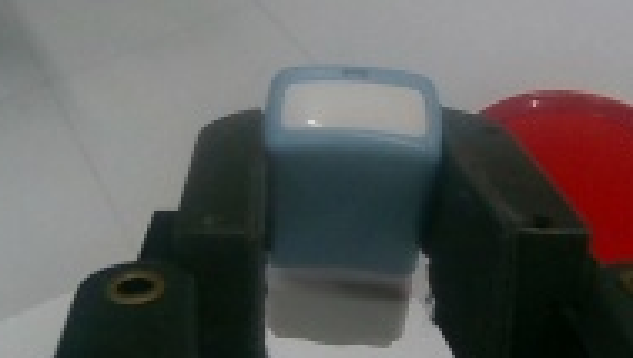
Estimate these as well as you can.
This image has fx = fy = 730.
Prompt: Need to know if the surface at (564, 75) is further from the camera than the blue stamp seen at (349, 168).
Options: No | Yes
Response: Yes

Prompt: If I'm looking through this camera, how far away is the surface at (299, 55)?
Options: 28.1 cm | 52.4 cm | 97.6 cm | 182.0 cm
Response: 28.1 cm

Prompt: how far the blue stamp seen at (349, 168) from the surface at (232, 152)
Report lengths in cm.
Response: 1.5 cm

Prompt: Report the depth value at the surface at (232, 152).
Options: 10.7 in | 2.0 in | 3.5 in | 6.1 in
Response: 3.5 in

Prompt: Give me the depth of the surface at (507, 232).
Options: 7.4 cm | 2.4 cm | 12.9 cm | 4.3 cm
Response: 7.4 cm

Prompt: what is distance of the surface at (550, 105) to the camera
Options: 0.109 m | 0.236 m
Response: 0.236 m

